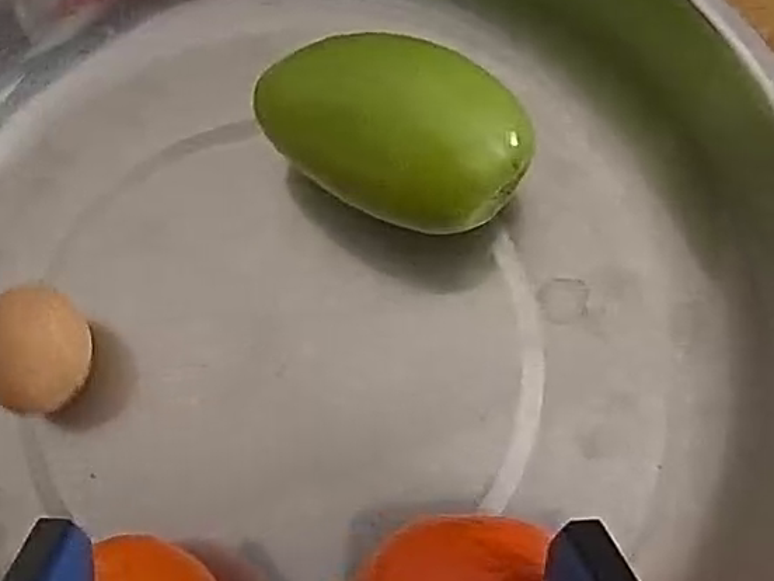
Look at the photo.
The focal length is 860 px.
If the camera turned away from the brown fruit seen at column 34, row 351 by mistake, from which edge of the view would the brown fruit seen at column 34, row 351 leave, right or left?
left
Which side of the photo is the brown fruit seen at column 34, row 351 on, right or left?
left
